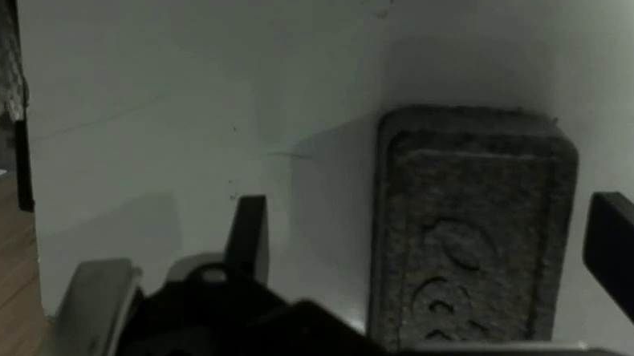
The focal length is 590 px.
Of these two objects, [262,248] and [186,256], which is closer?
[262,248]

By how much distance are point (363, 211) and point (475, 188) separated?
3.9 centimetres

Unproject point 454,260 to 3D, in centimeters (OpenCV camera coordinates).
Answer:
(4.1, 2.4, 17.5)

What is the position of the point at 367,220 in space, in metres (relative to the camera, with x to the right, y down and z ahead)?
(0.016, 0.014, 0.191)

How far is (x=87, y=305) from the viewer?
0.102 metres

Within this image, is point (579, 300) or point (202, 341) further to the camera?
point (579, 300)

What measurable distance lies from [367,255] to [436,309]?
2.8cm

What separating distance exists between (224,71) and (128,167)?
0.046m

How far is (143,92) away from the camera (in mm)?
186

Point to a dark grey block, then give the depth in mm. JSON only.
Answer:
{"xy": [473, 225], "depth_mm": 170}

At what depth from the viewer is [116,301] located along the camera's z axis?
4.08 inches

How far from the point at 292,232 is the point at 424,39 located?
74 millimetres

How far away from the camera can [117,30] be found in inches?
7.12

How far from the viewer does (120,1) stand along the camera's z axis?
17.8 cm

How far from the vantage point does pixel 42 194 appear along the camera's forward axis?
19.9 cm

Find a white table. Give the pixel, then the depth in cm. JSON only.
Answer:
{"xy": [133, 42], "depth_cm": 18.1}

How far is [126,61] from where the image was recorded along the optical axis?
7.22 inches

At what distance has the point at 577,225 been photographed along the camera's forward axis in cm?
18.6
